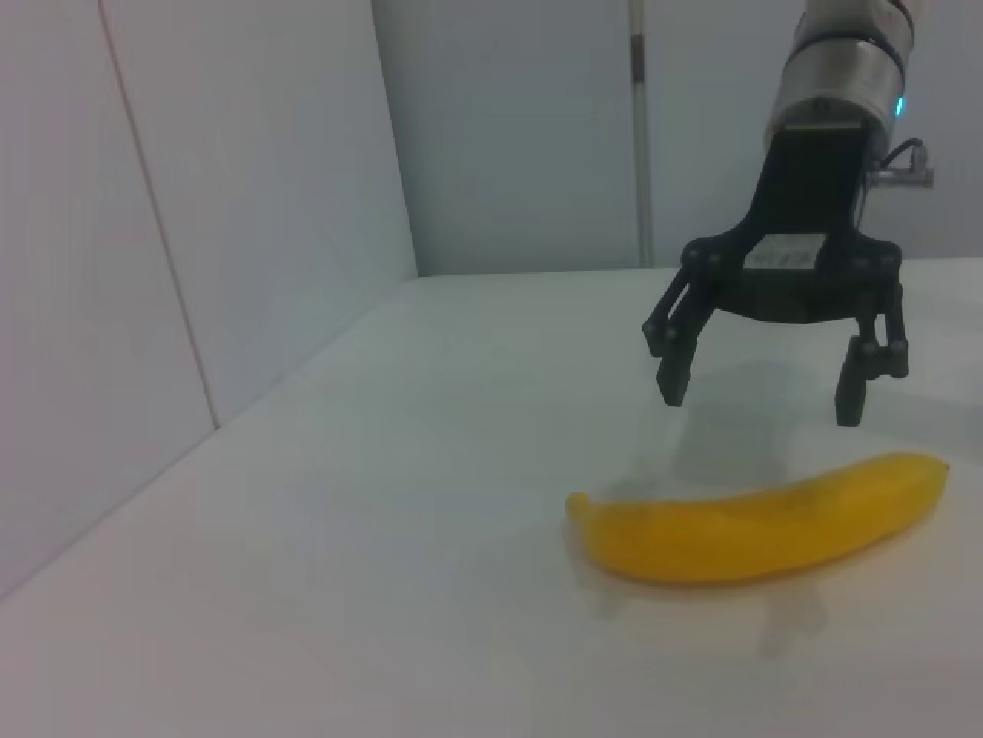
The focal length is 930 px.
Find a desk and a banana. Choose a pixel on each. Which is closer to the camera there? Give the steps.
Desk: pixel (384, 583), depth ≈ 46.7 cm
Banana: pixel (753, 531), depth ≈ 42.1 cm
Comparison: 42.1 < 46.7
Closer: banana
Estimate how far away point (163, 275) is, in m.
0.602
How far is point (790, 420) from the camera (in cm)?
56.4
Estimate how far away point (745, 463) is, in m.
0.525
